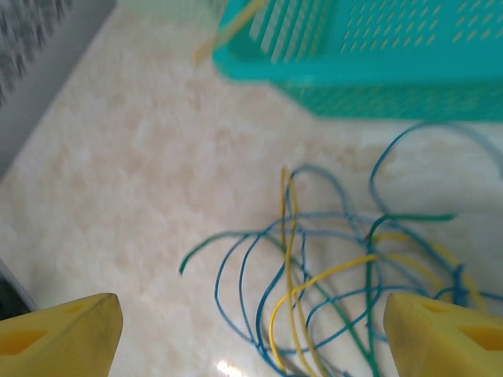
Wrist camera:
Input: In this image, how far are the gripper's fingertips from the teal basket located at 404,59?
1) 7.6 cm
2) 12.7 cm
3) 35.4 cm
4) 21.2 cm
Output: 2) 12.7 cm
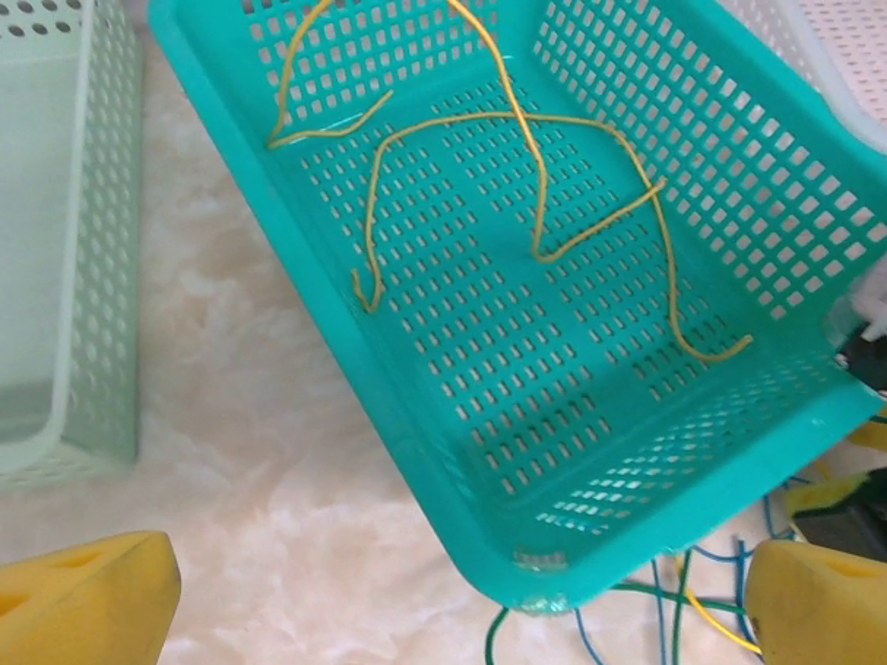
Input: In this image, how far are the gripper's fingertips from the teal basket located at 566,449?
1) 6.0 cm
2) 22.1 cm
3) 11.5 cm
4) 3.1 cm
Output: 2) 22.1 cm
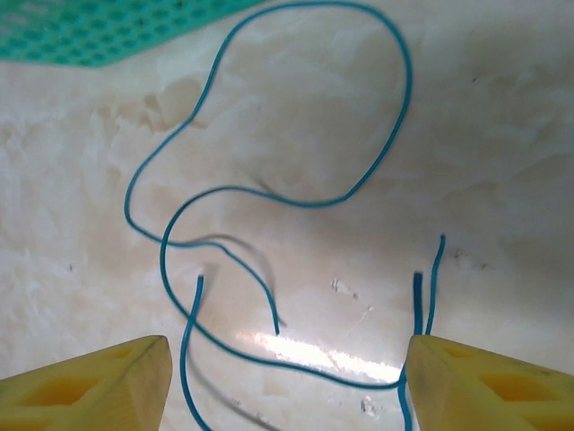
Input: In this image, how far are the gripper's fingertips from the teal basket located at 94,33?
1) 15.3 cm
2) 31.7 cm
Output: 1) 15.3 cm
